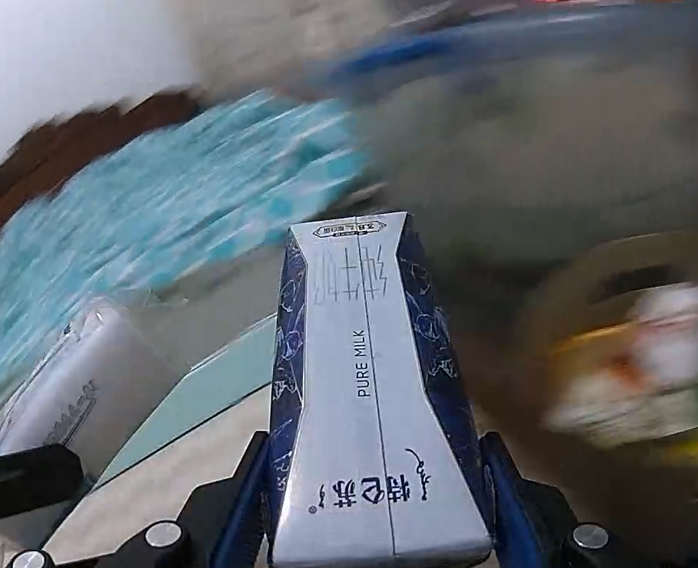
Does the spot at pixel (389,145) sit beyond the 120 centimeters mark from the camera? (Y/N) N
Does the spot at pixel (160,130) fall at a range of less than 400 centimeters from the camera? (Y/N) Y
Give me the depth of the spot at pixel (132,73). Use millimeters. 2144 millimeters
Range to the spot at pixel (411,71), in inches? 14.5 inches
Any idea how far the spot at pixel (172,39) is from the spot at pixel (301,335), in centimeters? 266.6 centimeters
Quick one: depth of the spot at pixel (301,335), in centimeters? 13.1 centimeters
